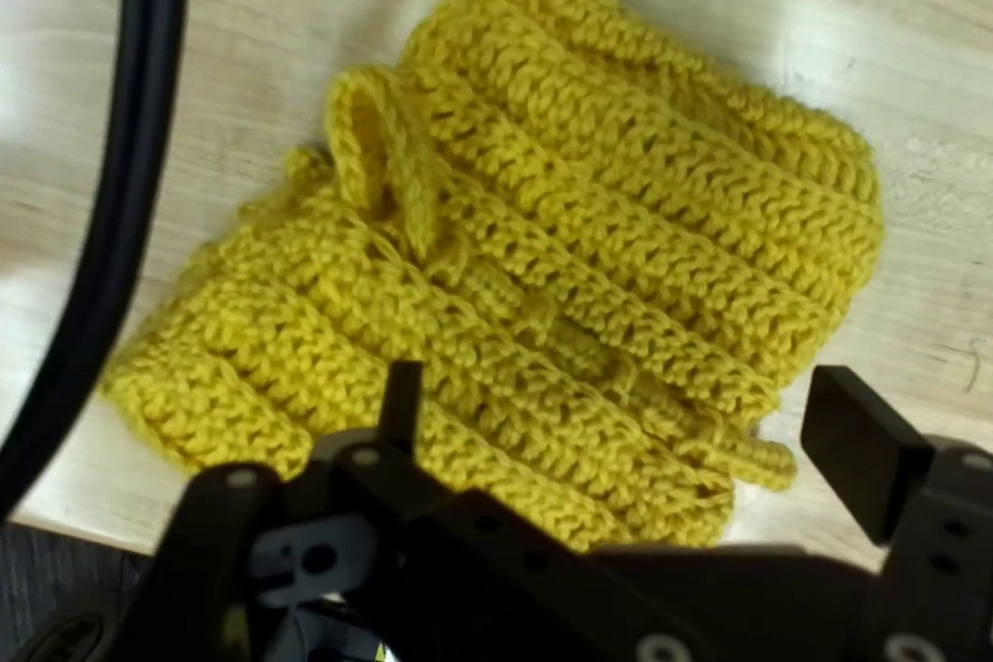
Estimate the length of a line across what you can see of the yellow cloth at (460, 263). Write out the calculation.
True size: about 15.6 cm
Opposite edges: (287, 167), (753, 427)
Size in pixels = sqrt((753 - 287)^2 + (427 - 167)^2) = 534 px
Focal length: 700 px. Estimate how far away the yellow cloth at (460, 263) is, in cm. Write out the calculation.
Depth = focal length * true size / size in pixels = 700 * 15.6 / 534 = 20.4 cm
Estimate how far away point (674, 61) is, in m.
0.180
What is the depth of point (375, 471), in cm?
11.2
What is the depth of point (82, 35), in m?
0.201
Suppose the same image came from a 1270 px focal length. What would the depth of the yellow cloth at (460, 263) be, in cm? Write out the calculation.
Depth = focal length * true size / size in pixels = 1270 * 15.6 / 534 = 37.1 cm
